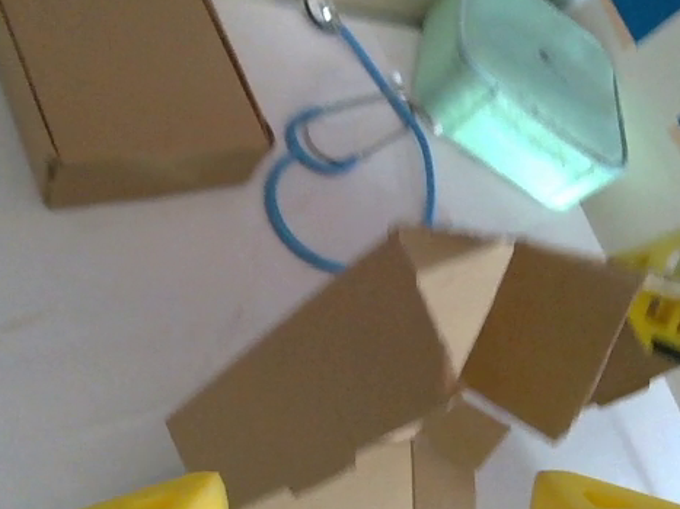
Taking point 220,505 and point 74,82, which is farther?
point 74,82

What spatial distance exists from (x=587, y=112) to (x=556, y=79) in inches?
2.07

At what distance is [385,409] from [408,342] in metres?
0.02

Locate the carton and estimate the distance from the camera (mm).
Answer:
(326,378), 173 mm

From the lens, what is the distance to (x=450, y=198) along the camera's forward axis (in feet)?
1.97

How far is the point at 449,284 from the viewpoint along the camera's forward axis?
6.43 inches

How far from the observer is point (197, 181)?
0.43 meters

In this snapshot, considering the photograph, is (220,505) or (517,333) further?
(517,333)

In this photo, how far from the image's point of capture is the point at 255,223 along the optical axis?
1.504ft

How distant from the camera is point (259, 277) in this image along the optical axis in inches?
17.28

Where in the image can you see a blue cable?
(341, 159)

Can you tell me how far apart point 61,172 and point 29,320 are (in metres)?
0.09

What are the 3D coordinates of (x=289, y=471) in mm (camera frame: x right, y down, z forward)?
(-17, 74, 192)

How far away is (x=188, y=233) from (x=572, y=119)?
0.44m

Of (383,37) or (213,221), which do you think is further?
(383,37)

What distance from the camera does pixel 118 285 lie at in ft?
1.25

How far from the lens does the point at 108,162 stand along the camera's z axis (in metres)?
0.36

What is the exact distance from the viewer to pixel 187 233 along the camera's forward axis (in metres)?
0.42

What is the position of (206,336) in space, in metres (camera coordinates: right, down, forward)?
(-0.092, 0.057, 0.396)
